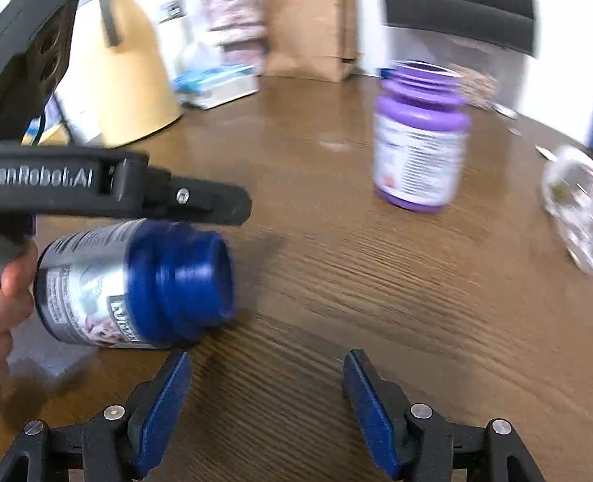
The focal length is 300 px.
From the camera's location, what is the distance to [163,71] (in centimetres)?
36.7

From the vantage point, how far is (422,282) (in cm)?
15.7

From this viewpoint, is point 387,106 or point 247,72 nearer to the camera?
point 387,106

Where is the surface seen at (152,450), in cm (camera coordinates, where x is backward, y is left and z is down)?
(-5.9, 3.8, 5.6)

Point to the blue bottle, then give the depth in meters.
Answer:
(136, 286), 0.100 meters

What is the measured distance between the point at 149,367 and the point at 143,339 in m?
0.036

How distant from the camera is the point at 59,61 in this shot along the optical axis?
96mm

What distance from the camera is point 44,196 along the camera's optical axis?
2.31 inches

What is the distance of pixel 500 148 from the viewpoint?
286 millimetres

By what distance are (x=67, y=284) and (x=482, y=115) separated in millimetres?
530

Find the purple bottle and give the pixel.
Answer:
(417,141)

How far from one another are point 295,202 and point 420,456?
0.186 meters

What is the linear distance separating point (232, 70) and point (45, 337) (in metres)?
0.452

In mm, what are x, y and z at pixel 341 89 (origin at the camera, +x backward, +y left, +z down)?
(-459, -80, -261)

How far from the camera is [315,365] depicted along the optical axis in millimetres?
128

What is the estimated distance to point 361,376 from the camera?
0.093m

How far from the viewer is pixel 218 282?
11.4 cm

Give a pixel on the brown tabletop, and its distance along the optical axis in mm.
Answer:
[368,309], 148 mm

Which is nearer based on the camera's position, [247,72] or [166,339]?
[166,339]

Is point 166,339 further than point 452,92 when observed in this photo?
No
